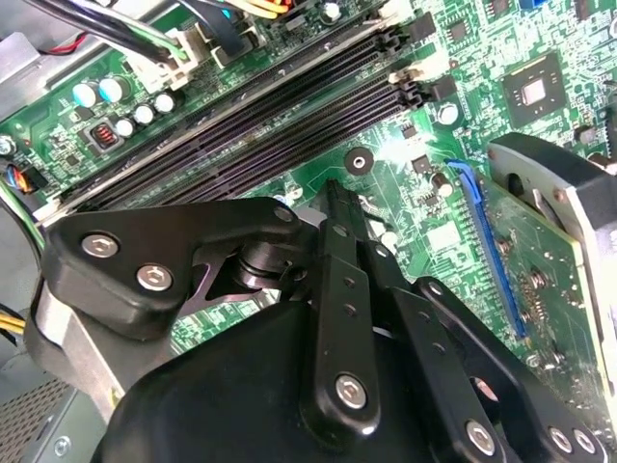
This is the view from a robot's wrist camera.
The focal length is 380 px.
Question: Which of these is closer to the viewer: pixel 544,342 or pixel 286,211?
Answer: Pixel 286,211.

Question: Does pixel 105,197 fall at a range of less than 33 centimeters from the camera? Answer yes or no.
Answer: Yes.

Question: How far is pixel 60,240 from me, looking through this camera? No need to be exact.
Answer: 7 centimeters.

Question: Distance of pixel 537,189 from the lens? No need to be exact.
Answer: 11 centimeters.

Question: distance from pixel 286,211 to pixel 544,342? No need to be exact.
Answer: 13 centimeters.

